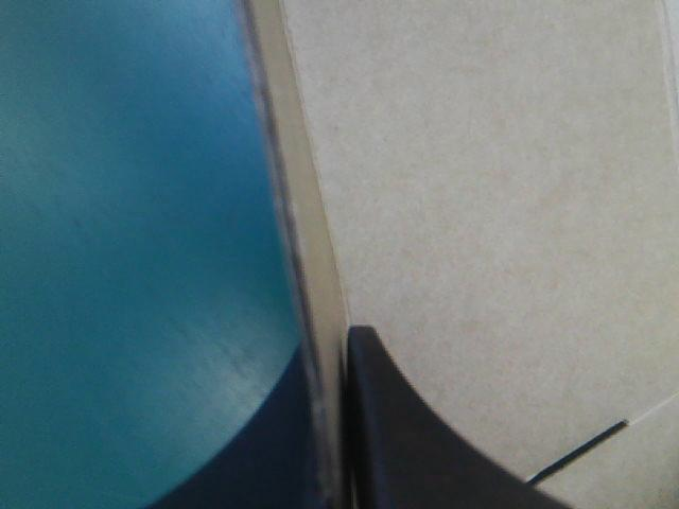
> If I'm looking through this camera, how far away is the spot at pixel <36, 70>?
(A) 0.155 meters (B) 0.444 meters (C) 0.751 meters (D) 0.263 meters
D
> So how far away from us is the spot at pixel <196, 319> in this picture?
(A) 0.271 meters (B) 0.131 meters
A
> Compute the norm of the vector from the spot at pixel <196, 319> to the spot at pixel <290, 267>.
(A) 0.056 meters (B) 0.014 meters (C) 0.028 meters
A
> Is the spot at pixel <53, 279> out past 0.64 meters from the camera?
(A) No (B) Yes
A
